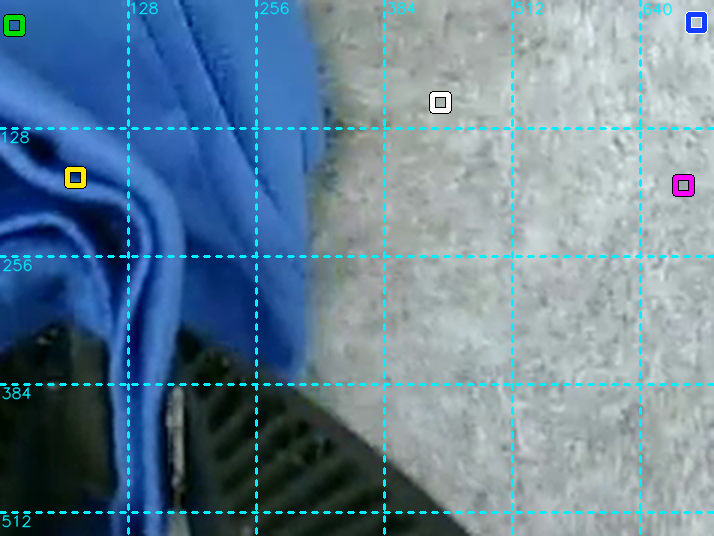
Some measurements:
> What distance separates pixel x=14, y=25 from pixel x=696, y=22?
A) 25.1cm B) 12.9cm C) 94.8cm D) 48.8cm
B
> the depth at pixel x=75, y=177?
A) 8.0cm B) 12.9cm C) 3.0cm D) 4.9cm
B
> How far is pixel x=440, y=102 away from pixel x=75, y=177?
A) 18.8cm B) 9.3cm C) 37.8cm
B
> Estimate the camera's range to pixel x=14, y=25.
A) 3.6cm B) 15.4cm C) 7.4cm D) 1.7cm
B
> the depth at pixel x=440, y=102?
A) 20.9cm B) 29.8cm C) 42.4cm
A
